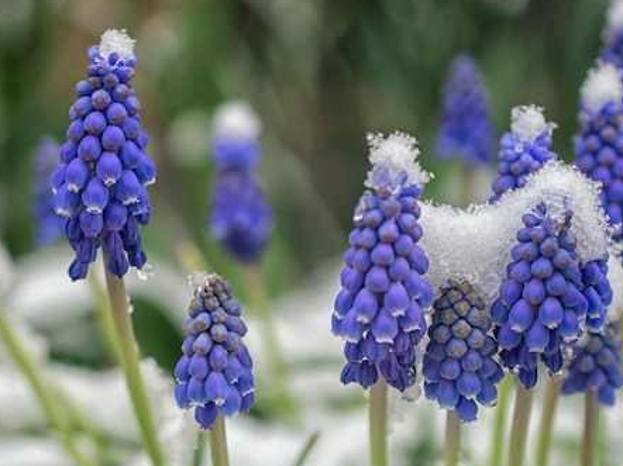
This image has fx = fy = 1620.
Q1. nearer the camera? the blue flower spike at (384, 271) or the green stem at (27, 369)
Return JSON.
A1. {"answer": "blue flower spike"}

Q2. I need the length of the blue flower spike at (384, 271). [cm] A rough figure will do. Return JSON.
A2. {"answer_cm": 5}

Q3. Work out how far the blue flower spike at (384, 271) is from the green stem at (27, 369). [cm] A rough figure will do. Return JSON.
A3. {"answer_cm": 14}

